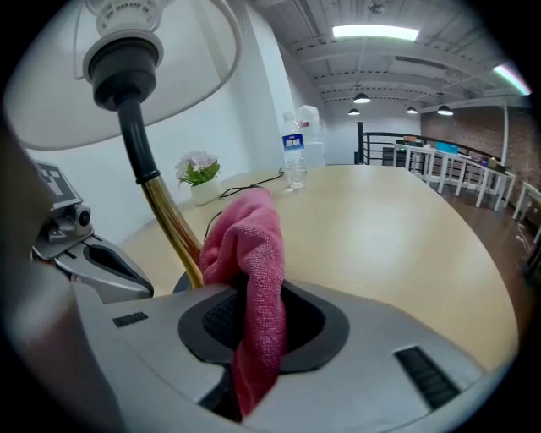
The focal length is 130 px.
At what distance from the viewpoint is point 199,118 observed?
607mm

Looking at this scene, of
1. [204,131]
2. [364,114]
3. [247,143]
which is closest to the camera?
[204,131]

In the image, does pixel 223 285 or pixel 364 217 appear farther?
pixel 364 217

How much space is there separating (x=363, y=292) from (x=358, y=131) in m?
4.34

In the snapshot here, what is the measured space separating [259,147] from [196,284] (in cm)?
115.8

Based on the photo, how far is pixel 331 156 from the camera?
4.65m

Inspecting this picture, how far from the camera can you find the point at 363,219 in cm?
21.5

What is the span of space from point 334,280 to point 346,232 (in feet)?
0.32

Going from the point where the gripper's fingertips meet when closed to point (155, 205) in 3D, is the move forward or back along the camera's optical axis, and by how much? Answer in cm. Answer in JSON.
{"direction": "back", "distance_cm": 3.5}

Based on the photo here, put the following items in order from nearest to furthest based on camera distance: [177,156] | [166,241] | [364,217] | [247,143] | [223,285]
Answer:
[223,285]
[364,217]
[166,241]
[177,156]
[247,143]

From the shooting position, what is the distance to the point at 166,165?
51.7cm

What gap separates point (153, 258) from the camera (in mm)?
245

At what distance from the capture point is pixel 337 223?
22.4cm

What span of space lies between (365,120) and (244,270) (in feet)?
20.77

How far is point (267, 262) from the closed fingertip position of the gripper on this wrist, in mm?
28

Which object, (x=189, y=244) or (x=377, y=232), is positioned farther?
(x=377, y=232)

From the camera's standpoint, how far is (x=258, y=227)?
0.10 metres

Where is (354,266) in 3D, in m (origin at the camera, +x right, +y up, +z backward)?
(0.117, -0.070, -0.142)

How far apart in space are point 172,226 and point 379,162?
4.10 metres

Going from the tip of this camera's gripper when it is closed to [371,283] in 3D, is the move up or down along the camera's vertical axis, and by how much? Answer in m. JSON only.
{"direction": "down", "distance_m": 0.030}

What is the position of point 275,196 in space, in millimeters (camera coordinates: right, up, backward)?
(30, 56, -400)

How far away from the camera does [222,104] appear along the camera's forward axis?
28.32 inches

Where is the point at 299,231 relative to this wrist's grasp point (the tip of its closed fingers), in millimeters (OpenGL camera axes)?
(69, 21, -126)

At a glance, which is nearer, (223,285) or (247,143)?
(223,285)

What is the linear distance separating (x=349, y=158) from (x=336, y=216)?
568.8cm

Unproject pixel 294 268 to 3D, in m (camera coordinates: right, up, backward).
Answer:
(0.039, -0.075, -0.166)

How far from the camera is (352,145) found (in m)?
4.10
